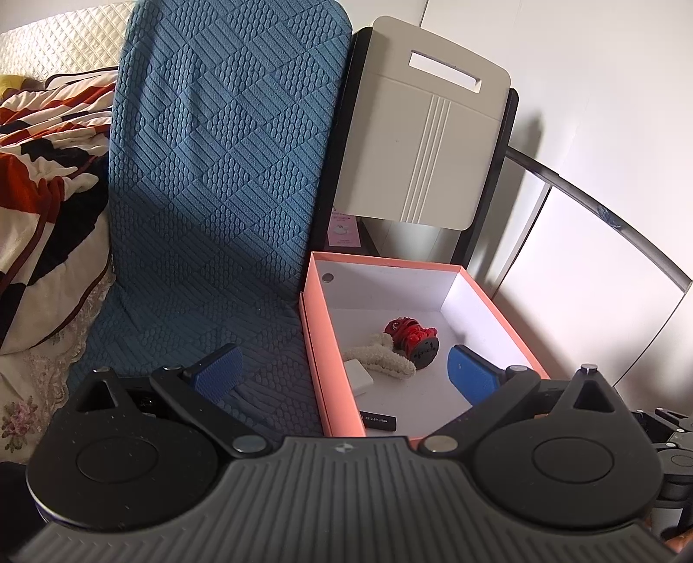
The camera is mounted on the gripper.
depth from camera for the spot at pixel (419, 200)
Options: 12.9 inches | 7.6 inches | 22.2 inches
22.2 inches

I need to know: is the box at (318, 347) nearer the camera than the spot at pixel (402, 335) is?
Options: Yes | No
Yes

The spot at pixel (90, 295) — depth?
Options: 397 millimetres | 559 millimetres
397 millimetres

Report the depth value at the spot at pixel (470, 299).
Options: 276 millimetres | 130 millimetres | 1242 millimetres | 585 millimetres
585 millimetres

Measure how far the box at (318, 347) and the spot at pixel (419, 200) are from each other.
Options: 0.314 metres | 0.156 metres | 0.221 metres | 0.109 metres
0.314 metres

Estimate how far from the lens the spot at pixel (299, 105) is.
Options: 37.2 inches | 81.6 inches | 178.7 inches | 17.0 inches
17.0 inches

